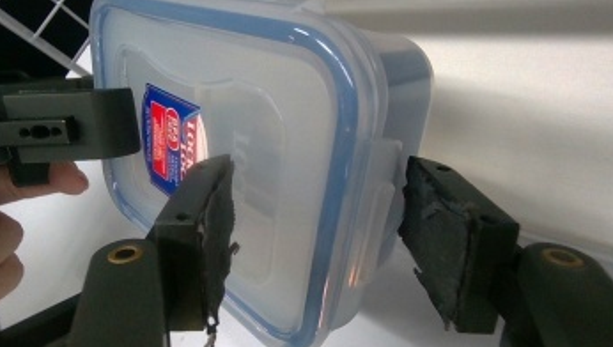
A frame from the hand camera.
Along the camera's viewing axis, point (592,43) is 150 mm out.
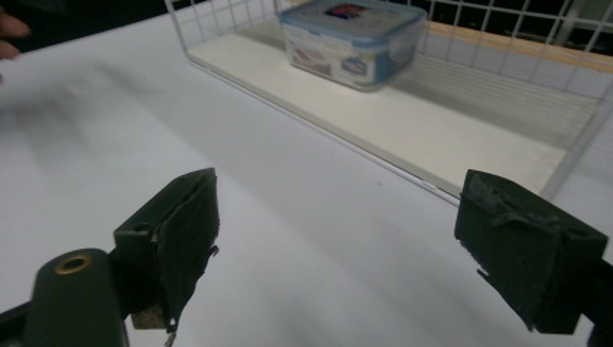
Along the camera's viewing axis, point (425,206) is 204 mm out.
